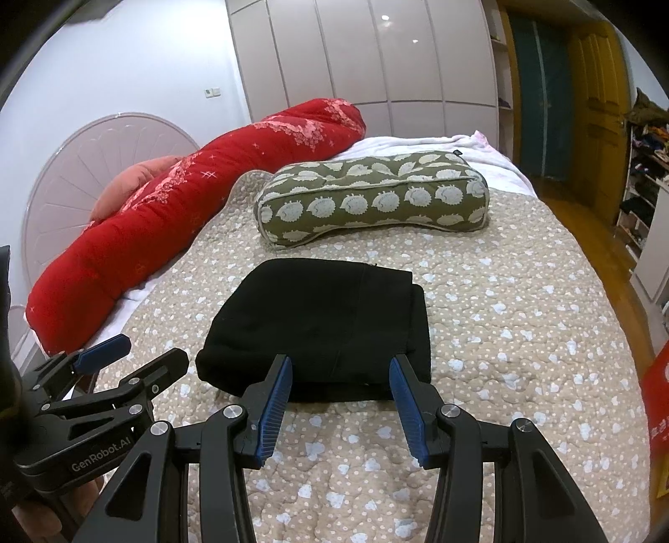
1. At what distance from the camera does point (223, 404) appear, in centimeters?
About 23.6 cm
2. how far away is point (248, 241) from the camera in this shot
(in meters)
About 0.508 m
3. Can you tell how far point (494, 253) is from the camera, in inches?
About 13.1 in
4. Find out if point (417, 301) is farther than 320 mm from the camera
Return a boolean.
False
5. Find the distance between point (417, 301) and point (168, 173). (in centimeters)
About 69.7 cm
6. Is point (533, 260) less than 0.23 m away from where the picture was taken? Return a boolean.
False
